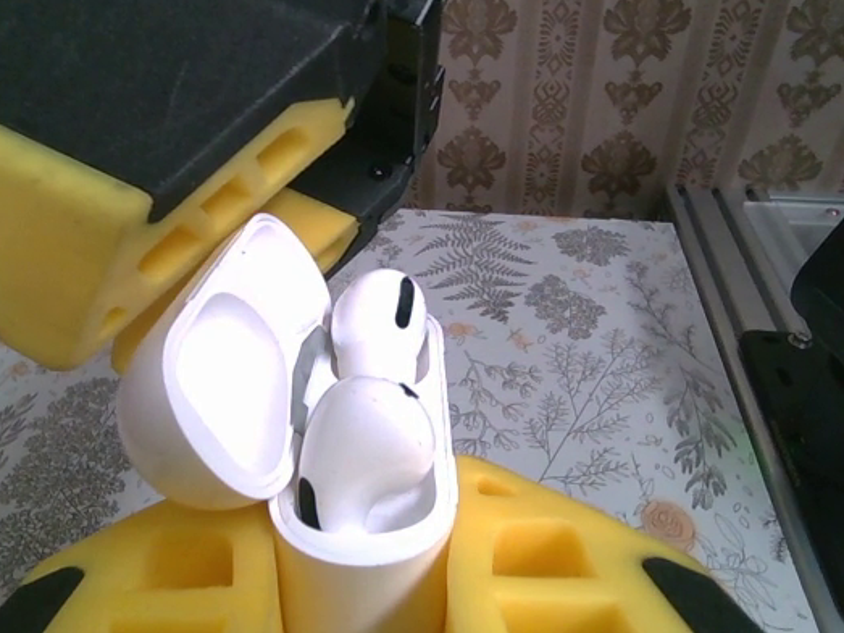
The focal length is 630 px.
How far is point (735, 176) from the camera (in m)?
0.588
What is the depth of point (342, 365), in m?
0.087
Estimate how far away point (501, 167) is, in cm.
63.4
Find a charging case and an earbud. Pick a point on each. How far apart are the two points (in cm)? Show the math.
Charging case: at (223, 381), depth ≈ 7.0 cm
Earbud: at (370, 443), depth ≈ 6.6 cm
Offset across the image ≈ 1.7 cm
Depth offset = 7.0 − 6.6 = 0.4 cm
Total distance = √(offset across the image² + depth offset²) = √(1.7² + 0.4²) = 1.7 cm
